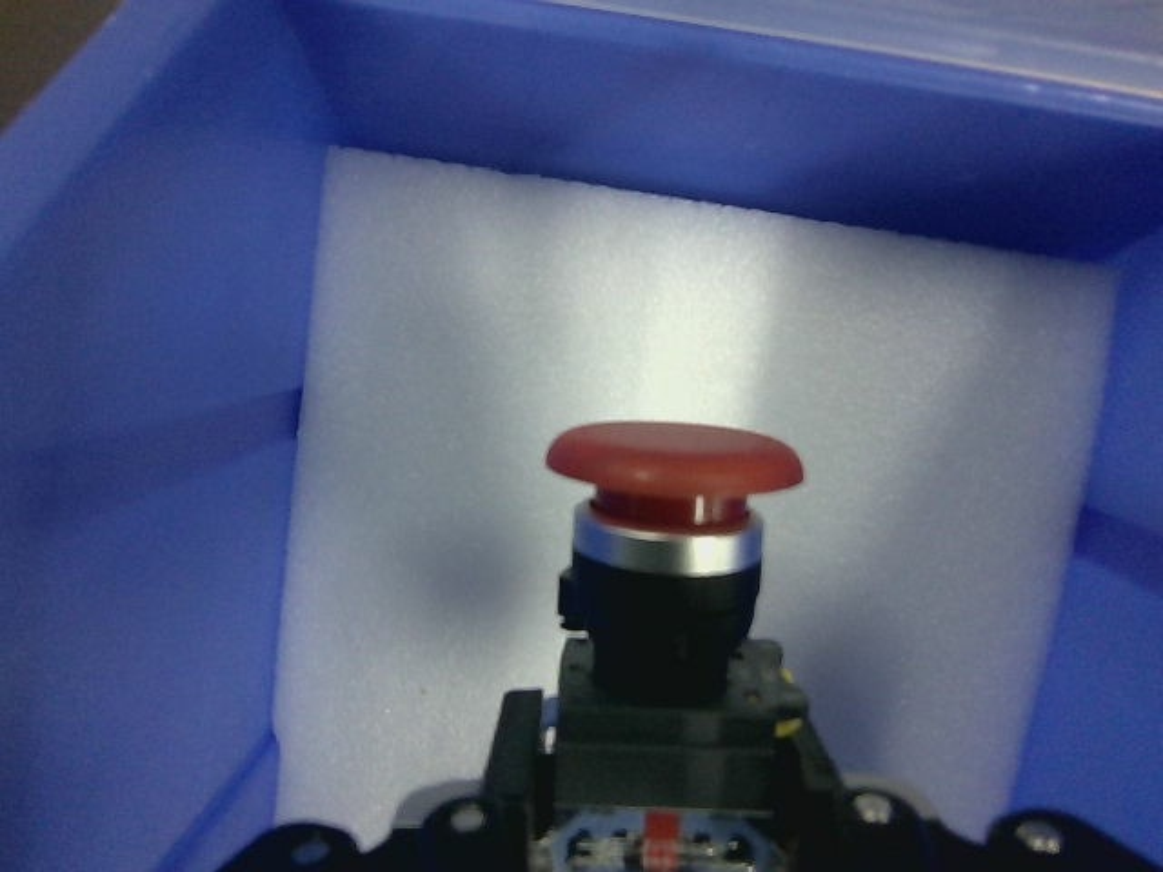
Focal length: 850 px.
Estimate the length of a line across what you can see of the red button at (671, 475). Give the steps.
Actual size: about 3.9 cm
Endpoints: (556, 470), (799, 481)
Apparent size = sqrt((799 - 556)^2 + (481 - 470)^2) = 243 px
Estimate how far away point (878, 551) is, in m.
0.191
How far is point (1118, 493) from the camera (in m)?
0.174
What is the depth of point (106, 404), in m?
0.113
